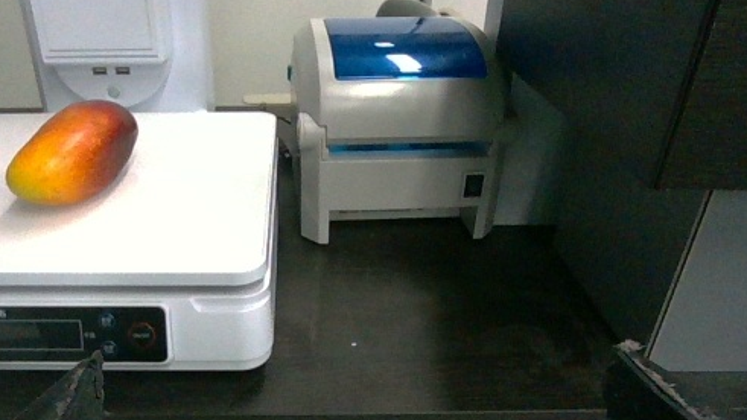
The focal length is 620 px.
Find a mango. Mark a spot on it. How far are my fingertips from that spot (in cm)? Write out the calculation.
Where the fingertips would meet: at (344, 376), depth ≈ 10.1 cm
Mango: at (73, 152), depth ≈ 40.7 cm
Forward = object depth - fingertip depth = 40.7 - 10.1 = 30.6 cm
Right of the fingertips ≈ -15.2 cm
Down from the fingertips ≈ -7.9 cm
Distance = sqrt(forward^2 + right^2 + down^2) = sqrt(30.6^2 + (-15.2)^2 + (-7.9)^2) = 35.1 cm
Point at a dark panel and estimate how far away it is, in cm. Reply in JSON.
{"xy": [629, 87], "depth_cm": 30.4}
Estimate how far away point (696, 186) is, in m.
0.288
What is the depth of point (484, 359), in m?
0.426
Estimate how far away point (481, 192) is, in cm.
53.5
